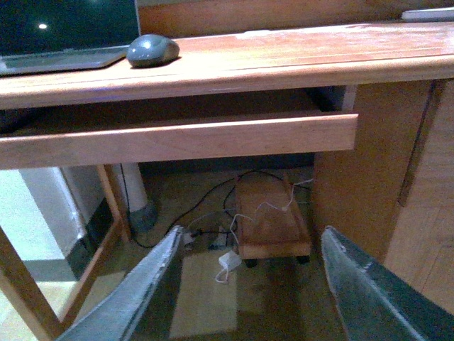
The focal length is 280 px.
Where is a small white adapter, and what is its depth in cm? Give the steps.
Pixel: (229, 261)
Edges: (221, 266), (238, 255)
Apparent span = sqrt((238 - 221)^2 + (266 - 255)^2) = 20 px
Physical span: about 7.4 cm
Depth = focal length * physical span / apparent span = 280 * 7.4 / 20 = 103.6 cm
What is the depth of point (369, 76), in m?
0.325
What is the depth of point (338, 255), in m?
0.087
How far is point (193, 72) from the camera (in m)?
0.341
